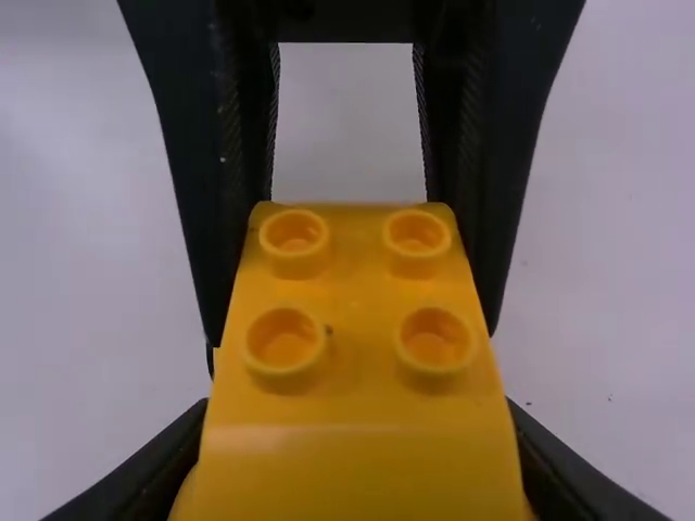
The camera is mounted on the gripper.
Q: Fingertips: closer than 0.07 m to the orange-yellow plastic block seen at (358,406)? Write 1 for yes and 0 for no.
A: 1
